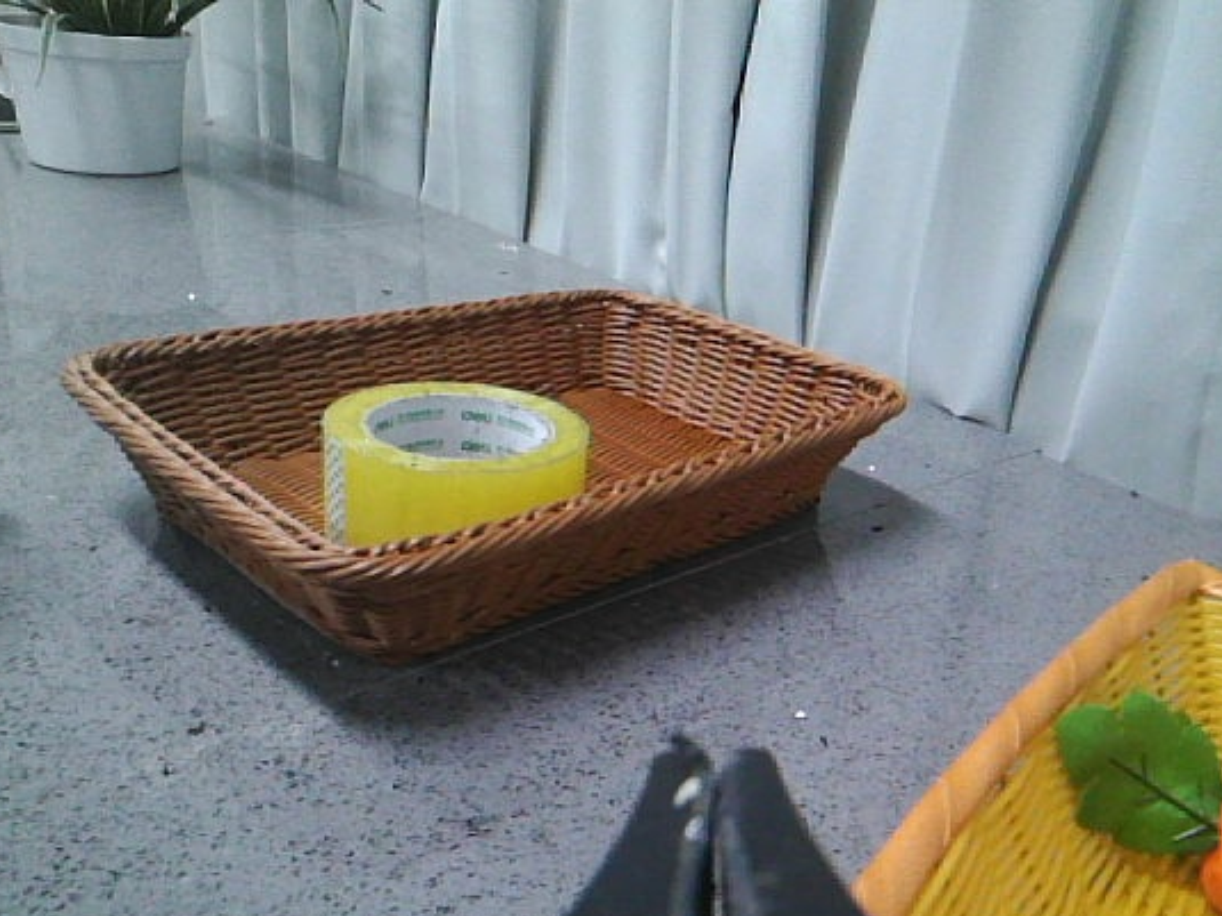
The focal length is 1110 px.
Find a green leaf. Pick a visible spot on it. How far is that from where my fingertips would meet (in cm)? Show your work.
Where the fingertips would meet: at (719, 828), depth ≈ 11.7 cm
Green leaf: at (1145, 773), depth ≈ 34.7 cm
Ahead = object depth - fingertip depth = 34.7 - 11.7 = 23.0 cm
Right of the fingertips ≈ 13.3 cm
Down from the fingertips ≈ 4.5 cm
Distance = √(ahead² + right² + down²) = √(23.0² + 13.3² + 4.5²) = 26.9 cm
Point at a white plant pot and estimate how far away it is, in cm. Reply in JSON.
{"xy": [101, 90], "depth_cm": 106.4}
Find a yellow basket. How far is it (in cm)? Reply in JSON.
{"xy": [1003, 777], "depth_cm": 30.6}
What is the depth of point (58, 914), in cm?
29.9
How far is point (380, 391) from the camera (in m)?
0.497
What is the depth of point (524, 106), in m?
1.046
